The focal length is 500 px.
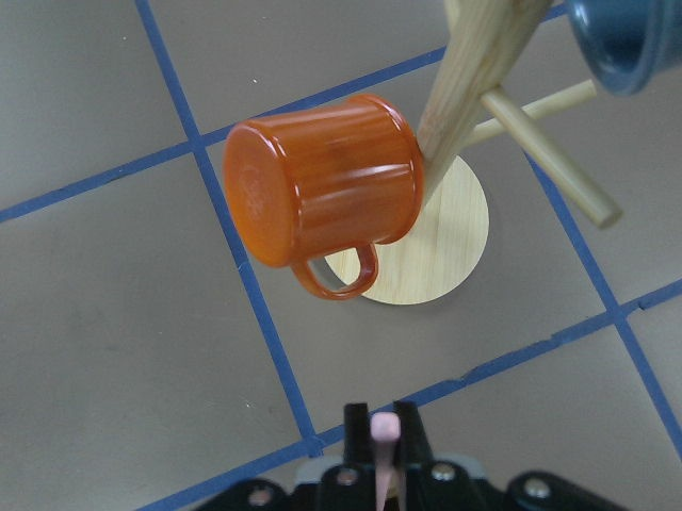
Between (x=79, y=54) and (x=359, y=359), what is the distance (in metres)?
0.33

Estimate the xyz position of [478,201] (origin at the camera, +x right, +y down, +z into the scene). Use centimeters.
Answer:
(10.1, -4.0, 36.8)

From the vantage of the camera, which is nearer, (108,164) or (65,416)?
(65,416)

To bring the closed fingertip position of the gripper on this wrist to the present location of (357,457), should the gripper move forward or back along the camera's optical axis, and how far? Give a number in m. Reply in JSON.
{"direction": "back", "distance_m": 0.037}

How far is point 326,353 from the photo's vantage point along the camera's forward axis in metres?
0.36

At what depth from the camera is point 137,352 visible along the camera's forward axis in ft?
1.17

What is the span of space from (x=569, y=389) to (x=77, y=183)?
1.297ft

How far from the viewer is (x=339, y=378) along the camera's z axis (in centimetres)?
35.4

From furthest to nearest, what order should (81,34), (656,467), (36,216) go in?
1. (81,34)
2. (36,216)
3. (656,467)

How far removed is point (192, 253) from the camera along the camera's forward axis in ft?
1.21

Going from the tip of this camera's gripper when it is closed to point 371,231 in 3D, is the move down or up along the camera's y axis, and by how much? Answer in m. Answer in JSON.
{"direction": "up", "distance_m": 0.069}

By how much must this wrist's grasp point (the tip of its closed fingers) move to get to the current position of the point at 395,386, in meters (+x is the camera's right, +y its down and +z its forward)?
(0.026, 0.036, 0.193)

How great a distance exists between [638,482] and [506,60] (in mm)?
331

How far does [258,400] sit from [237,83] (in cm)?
24.5

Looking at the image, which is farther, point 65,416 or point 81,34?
point 81,34

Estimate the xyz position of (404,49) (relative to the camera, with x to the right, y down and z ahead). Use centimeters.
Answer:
(5.0, -16.7, 40.2)

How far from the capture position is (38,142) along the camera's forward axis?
1.262 feet

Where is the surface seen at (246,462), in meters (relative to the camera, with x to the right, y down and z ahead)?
(-0.067, 0.143, 0.343)

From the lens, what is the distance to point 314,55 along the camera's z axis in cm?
40.0

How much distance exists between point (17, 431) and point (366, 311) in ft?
0.85

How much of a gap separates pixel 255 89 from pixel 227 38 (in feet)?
0.17

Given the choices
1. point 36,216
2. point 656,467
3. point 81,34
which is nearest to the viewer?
point 656,467

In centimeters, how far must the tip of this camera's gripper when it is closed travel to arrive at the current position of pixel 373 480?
4.7

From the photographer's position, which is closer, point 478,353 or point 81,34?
point 478,353

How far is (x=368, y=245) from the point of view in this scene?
0.806ft

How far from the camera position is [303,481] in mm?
131

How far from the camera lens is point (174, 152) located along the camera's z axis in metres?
0.38
